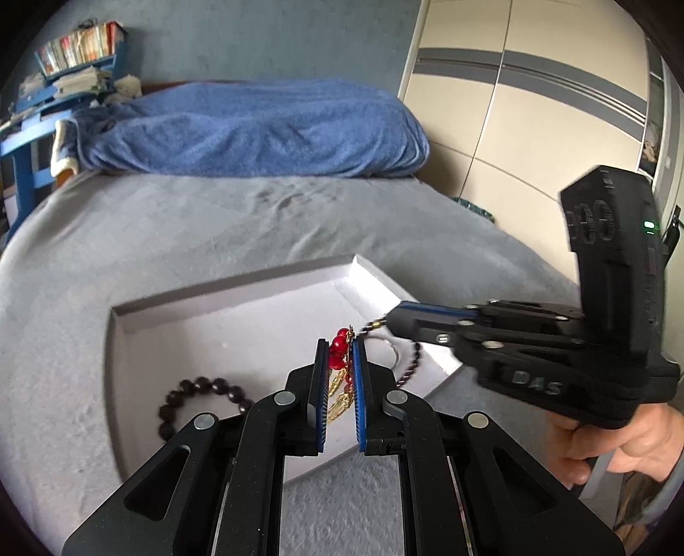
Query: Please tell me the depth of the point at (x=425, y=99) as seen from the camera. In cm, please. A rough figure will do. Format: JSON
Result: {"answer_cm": 145}
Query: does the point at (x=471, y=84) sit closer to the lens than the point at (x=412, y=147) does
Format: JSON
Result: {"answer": false}
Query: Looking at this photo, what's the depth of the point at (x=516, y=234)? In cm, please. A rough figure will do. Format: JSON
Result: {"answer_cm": 113}
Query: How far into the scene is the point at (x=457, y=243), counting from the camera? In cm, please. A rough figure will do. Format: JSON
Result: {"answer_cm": 55}
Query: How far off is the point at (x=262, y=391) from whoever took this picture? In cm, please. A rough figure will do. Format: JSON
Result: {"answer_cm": 19}
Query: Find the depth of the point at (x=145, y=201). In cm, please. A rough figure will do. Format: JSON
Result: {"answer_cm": 43}
